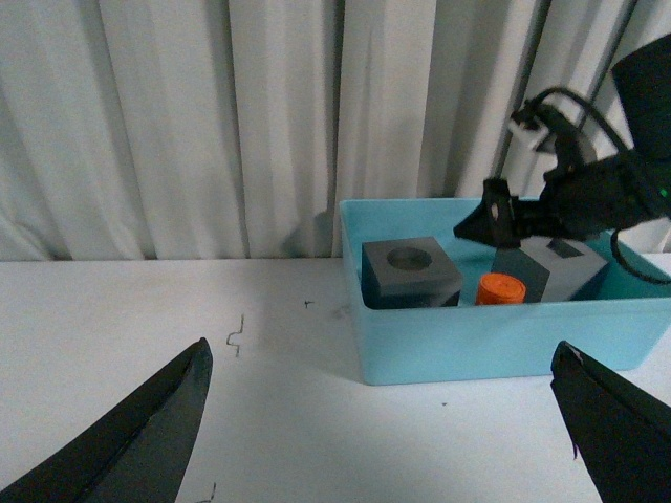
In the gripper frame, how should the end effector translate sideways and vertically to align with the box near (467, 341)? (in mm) Right by 115 millimeters, down by 194 millimeters.
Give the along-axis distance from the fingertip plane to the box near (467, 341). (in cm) Roughly 22.3 centimeters.
